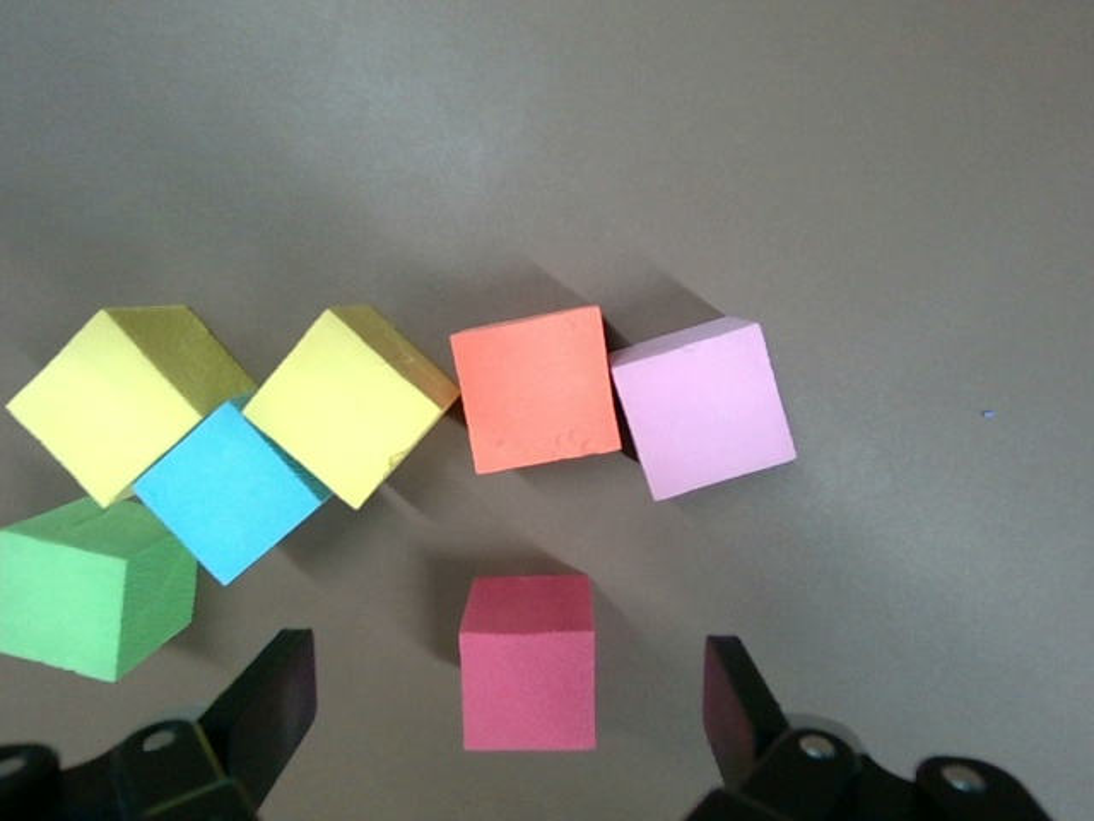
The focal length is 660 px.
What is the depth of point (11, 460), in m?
0.346
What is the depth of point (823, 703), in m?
0.358
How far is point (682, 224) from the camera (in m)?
0.315
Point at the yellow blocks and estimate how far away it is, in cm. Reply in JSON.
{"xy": [351, 402], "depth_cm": 27.5}
